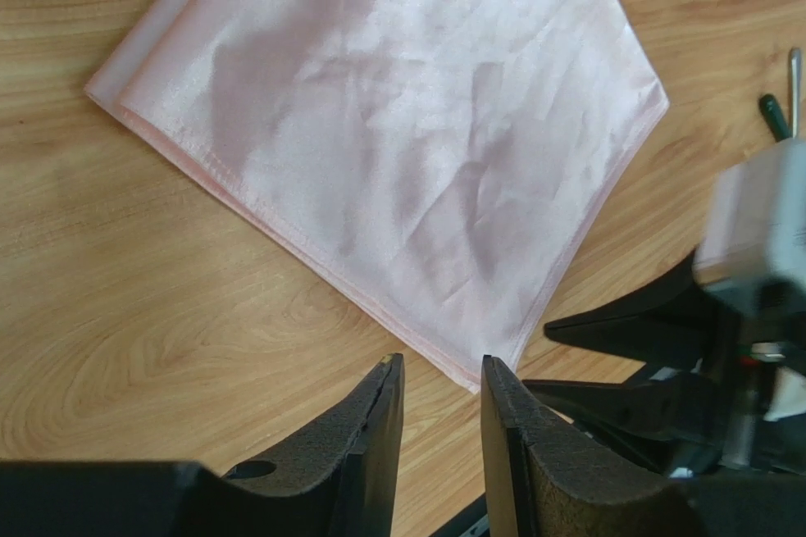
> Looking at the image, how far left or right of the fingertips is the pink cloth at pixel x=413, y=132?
0.016 meters to the left
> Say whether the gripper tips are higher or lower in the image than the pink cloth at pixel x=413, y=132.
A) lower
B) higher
A) lower
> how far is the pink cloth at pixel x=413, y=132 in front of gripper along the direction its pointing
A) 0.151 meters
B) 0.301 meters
A) 0.151 meters
